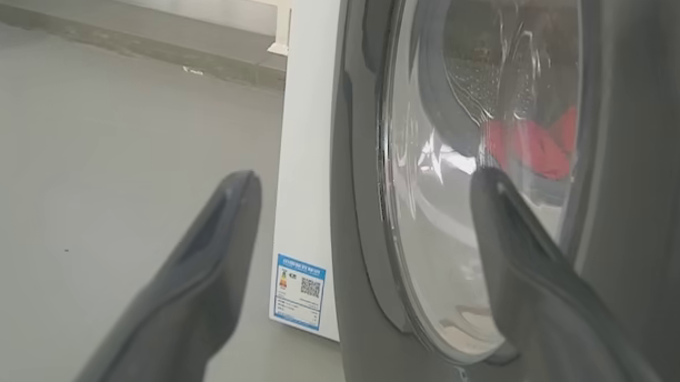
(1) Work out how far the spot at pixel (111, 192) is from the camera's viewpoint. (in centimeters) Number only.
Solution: 98.9
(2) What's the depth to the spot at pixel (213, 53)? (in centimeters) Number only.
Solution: 143.9
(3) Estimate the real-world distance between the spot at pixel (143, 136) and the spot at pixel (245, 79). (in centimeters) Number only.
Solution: 37.4
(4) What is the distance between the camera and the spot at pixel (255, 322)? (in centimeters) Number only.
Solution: 78.6
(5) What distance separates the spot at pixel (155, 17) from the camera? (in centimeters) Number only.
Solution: 158.8
